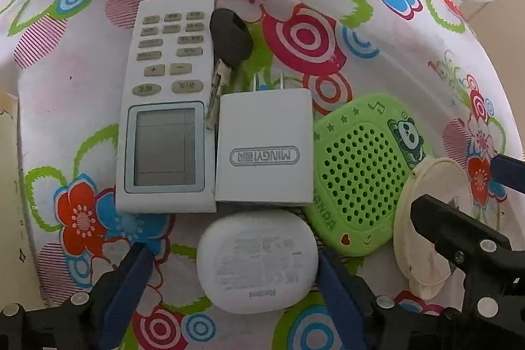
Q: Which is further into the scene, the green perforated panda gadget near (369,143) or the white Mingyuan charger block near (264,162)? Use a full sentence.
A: Between the green perforated panda gadget near (369,143) and the white Mingyuan charger block near (264,162), the greater distance from the camera belongs to the green perforated panda gadget.
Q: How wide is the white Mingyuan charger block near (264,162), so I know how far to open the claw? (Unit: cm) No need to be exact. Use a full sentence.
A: The white Mingyuan charger block near (264,162) measures 4 centimetres across.
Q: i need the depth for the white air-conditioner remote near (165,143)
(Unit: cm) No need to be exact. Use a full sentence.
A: Looking through the camera, the white air-conditioner remote near (165,143) is about 11 centimetres away.
